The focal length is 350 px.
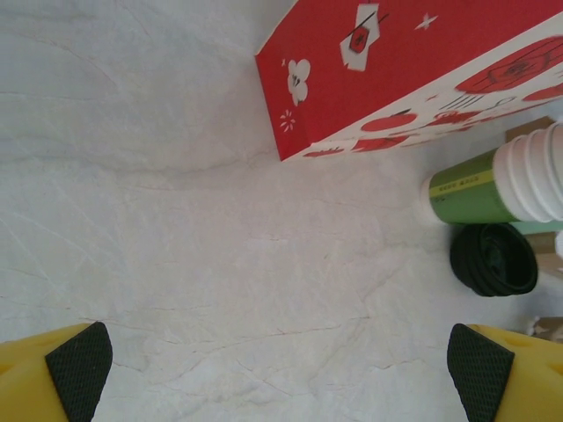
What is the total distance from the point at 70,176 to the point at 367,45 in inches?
8.50

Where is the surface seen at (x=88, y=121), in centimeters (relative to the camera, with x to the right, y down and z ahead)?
(-13.7, -6.6, 24.9)

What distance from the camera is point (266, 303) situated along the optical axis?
11.45 inches

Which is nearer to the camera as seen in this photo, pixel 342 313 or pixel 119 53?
pixel 119 53

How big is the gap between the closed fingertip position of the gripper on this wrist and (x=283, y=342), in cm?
21.3

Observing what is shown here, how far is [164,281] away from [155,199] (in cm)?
6.3

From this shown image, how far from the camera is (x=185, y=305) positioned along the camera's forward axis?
0.259 metres

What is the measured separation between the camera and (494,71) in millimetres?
179

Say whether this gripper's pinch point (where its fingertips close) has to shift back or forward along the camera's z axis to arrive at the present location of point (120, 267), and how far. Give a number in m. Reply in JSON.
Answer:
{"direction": "forward", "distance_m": 0.149}

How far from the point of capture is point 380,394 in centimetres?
33.1

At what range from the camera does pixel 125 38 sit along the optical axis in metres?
0.274

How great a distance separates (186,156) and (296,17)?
14.0cm

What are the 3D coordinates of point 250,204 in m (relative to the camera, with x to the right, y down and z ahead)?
(-0.023, -0.007, 0.300)

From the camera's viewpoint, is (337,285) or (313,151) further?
(337,285)

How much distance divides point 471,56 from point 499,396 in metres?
0.151

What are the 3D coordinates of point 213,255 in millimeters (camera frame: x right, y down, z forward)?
(-50, 35, 276)

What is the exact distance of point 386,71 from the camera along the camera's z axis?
0.206 m

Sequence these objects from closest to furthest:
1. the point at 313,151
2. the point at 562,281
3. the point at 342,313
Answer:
the point at 313,151
the point at 342,313
the point at 562,281

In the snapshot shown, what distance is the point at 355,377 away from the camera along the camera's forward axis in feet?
1.052

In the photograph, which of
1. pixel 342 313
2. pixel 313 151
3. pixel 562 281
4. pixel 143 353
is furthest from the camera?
pixel 562 281

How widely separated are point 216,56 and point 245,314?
228 millimetres

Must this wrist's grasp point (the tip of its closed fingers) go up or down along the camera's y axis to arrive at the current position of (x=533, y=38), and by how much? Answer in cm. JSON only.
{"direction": "up", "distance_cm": 11.1}

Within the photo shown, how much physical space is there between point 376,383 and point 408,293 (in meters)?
0.100

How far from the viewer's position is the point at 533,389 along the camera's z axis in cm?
6.5

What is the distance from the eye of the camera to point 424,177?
42.2 cm

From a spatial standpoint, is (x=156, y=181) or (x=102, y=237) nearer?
(x=102, y=237)

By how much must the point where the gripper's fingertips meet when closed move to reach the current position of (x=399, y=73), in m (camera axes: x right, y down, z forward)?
(0.071, -0.115, 0.106)
